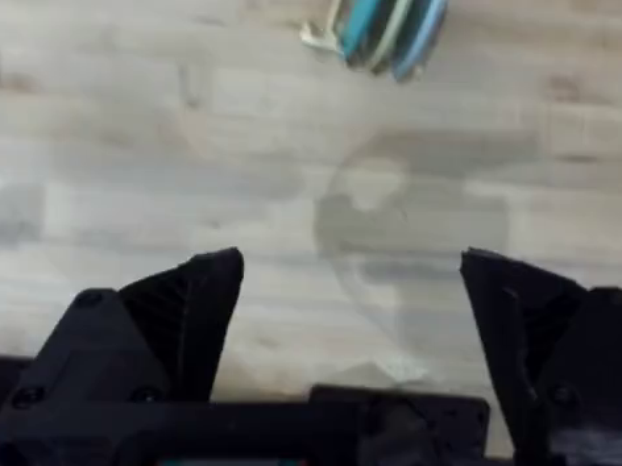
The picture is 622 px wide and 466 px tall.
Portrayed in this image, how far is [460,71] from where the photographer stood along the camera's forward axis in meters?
0.484

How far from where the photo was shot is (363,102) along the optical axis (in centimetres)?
49.5

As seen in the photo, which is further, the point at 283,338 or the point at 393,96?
the point at 283,338

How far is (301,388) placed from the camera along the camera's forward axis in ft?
1.775

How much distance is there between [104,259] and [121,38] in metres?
0.231

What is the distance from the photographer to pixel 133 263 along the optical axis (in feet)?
1.752

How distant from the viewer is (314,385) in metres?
0.539

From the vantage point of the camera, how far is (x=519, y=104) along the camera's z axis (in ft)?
1.587

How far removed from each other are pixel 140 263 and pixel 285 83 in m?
0.246

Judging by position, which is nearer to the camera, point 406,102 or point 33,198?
point 406,102

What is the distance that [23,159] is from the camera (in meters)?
0.527

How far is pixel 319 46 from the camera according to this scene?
490mm

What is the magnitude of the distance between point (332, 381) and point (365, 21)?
36.9 centimetres

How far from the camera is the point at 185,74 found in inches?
19.83

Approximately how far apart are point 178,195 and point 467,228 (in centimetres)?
30.8

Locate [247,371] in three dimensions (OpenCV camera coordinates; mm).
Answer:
(-70, 154, 542)

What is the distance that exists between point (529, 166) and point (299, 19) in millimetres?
282

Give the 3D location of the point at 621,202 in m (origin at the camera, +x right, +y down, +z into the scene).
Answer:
(0.331, -0.033, 0.489)

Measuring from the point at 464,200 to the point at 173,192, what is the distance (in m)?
0.308

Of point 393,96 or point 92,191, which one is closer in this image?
point 393,96

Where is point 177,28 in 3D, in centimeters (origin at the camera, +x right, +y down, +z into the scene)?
(-13.5, -20.8, 49.8)
